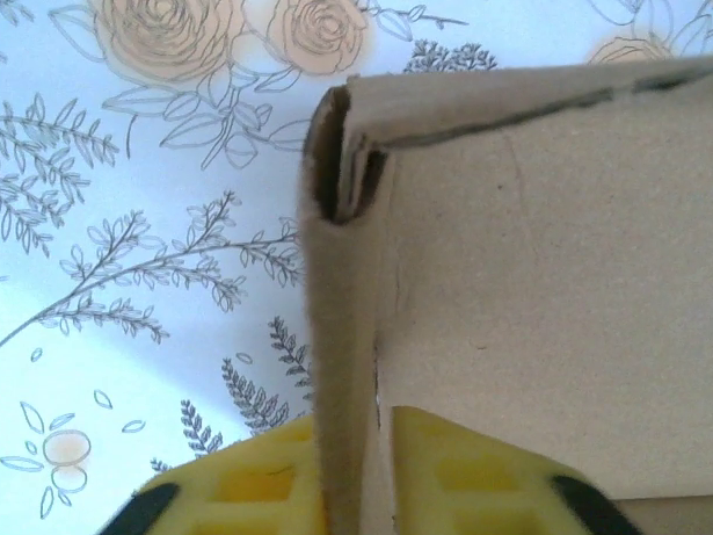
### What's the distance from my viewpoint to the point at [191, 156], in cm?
About 12.8 cm.

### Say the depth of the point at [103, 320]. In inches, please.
About 5.1 in.

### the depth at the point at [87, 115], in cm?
About 12.2 cm.

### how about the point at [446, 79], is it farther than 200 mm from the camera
Nope.

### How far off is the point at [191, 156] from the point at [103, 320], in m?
About 0.054 m.

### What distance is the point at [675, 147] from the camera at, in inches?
About 4.6 in.

